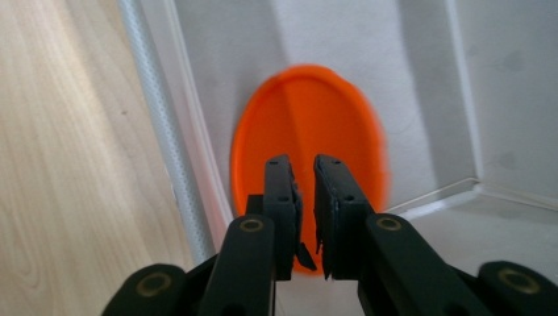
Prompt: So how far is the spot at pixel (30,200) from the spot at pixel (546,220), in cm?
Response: 43.6 cm

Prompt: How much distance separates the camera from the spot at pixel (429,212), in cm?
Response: 30.0 cm

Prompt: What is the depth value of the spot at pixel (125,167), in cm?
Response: 25.6 cm

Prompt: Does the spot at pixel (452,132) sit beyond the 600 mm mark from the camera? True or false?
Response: false

